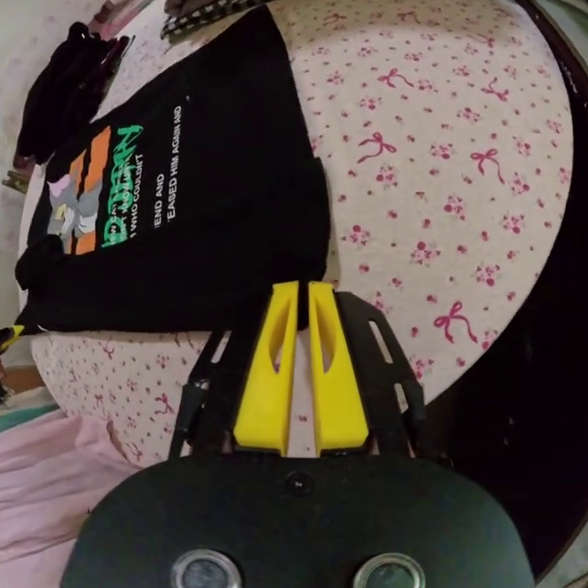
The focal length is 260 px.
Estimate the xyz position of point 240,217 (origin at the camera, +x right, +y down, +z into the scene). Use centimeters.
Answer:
(-5.0, -7.0, 22.5)

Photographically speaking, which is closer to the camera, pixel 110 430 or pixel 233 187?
pixel 233 187

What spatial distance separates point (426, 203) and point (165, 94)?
1.293 feet

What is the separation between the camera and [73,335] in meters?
0.329

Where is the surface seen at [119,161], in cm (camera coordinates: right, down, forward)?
(-27.4, -20.5, 31.3)

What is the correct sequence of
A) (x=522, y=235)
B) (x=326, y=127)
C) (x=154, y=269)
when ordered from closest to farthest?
(x=522, y=235)
(x=326, y=127)
(x=154, y=269)

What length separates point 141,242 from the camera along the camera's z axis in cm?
26.9

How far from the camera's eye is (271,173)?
0.219m

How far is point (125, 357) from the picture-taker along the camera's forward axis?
277 mm

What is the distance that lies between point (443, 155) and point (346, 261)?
12.4 cm

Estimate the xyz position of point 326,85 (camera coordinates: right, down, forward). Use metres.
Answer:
(0.033, -0.214, 0.210)

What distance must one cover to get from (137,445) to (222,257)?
279mm

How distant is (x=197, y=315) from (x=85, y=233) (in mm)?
296

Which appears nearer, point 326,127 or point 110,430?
point 326,127

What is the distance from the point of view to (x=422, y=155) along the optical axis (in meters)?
0.178

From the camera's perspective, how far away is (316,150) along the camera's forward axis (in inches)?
8.23

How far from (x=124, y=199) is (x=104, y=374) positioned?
246mm

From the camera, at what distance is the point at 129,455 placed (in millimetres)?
277

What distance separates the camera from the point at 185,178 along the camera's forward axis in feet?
0.841

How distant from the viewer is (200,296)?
23.5 centimetres

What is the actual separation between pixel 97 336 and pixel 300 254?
12.50 inches

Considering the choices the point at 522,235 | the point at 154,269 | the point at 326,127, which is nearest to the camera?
the point at 522,235
